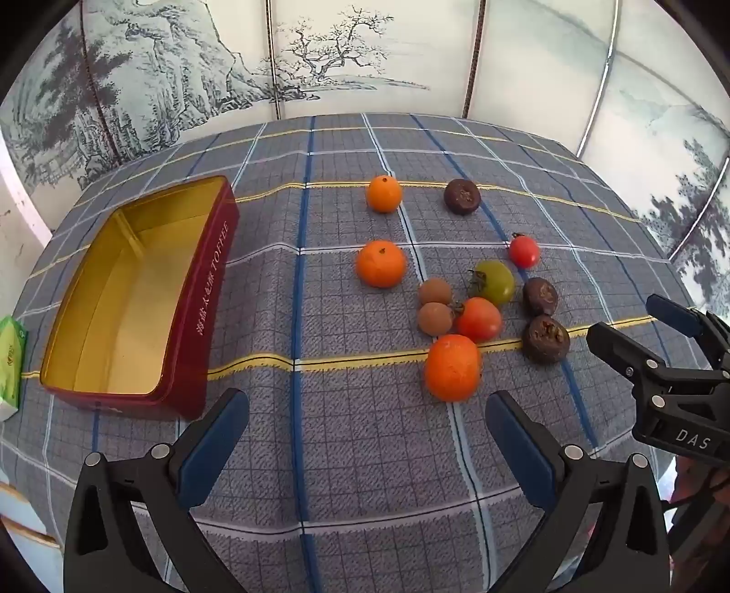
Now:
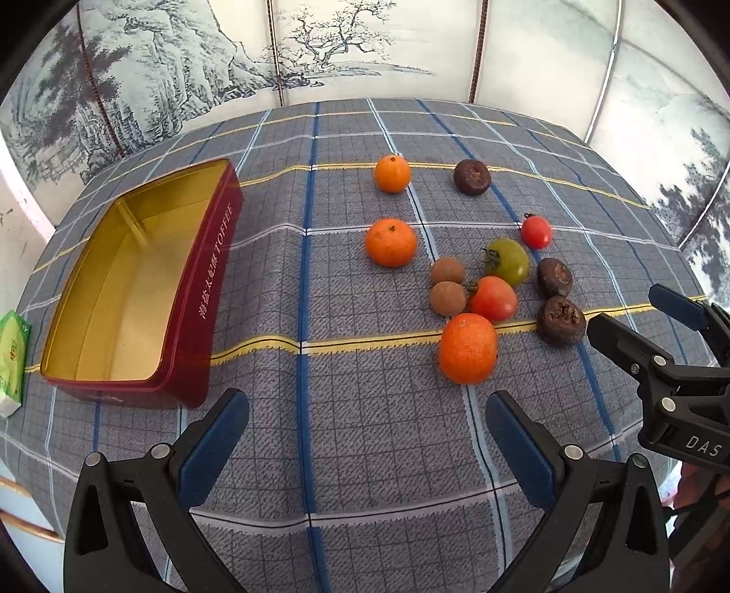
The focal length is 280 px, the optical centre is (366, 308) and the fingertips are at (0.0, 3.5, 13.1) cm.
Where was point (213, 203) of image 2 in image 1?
[210, 220]
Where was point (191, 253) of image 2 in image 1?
[190, 270]
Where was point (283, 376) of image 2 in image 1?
[277, 392]
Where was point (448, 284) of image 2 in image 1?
[435, 305]
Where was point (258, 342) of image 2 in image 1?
[253, 360]
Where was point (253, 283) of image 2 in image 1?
[249, 302]
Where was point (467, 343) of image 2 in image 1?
[451, 363]
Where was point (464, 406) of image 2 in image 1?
[449, 421]
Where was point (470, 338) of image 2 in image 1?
[455, 359]
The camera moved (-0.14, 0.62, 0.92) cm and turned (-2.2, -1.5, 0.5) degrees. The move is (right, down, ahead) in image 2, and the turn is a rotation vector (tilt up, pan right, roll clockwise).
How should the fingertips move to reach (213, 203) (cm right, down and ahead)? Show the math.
Same point in image 1: (210, 220)
Lens distortion: too large to triangulate
Depth by eye ≈ 19.4 cm
Right of the camera ≈ -12.5 cm
Down from the camera ≈ -8.6 cm
From the fingertips = (right, down, depth) - fingertips = (-12.5, -8.6, 19.4) - (0.0, 3.5, 13.1) = (-12.5, -12.1, 6.3) cm
Between the fingers? no
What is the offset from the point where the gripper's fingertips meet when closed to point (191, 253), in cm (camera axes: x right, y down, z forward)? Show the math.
Same point in image 1: (190, 270)
Lens distortion: too large to triangulate
Depth by eye ≈ 15.9 cm
Right of the camera ≈ -11.7 cm
Down from the camera ≈ -3.7 cm
From the fingertips = (right, down, depth) - fingertips = (-11.7, -3.7, 15.9) - (0.0, 3.5, 13.1) = (-11.7, -7.2, 2.8) cm
Between the fingers? no
